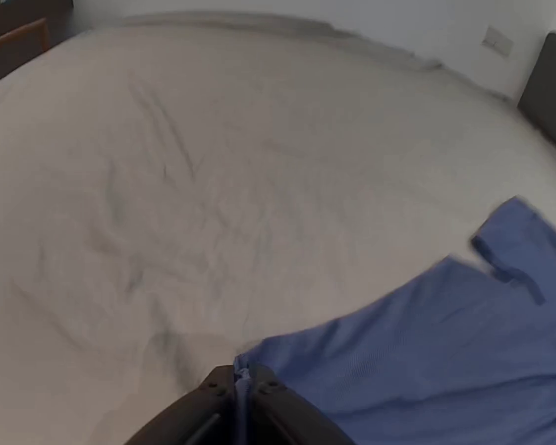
Operator: how far is point <385, 350> from point <68, 309> in real life
A rough figure will do.
Robot: ~21 centimeters
Operator: Estimate the camera's range to point <385, 350>. A rough figure will do.
Robot: About 16 centimeters.
Operator: Between point <395, 399> and point <139, 251>, how far is it? A rough figure will do.
Robot: Around 20 centimeters, point to point.
Operator: Camera-to-point <68, 309> range? A rough figure will do.
Robot: Roughly 14 centimeters.
Operator: How much distance lies between point <461, 177> and point <361, 256>, point to point? A rough figure will do.
Robot: 25 centimeters or so.
Operator: does point <139, 251> sit closer to the lens than point <361, 256> does
True or false?
Robot: true
Operator: Find out if point <461, 177> is farther than 15 centimeters from the camera
True or false?
Robot: true
Operator: How far off is point <19, 310> from whoever took this picture? A rough figure will do.
Robot: Roughly 13 centimeters.
